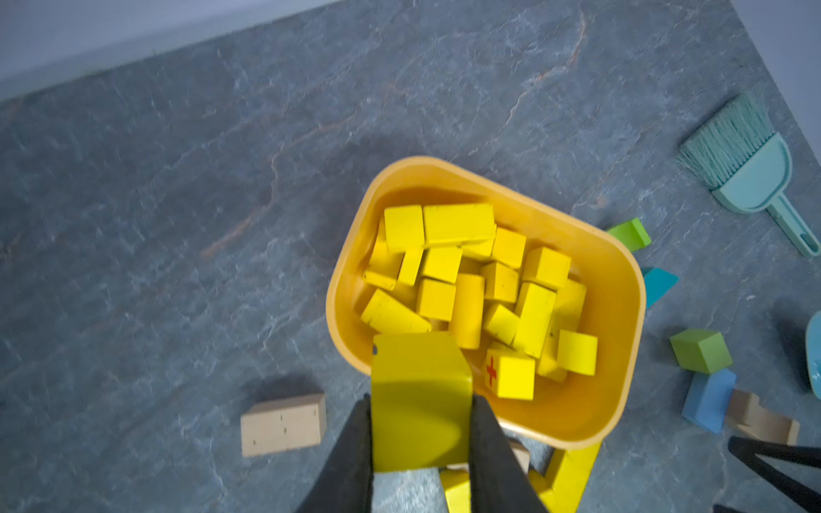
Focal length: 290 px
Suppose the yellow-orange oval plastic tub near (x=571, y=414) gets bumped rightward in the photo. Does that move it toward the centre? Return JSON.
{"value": "no"}
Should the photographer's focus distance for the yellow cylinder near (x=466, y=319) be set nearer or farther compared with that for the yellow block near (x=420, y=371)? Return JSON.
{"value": "farther"}
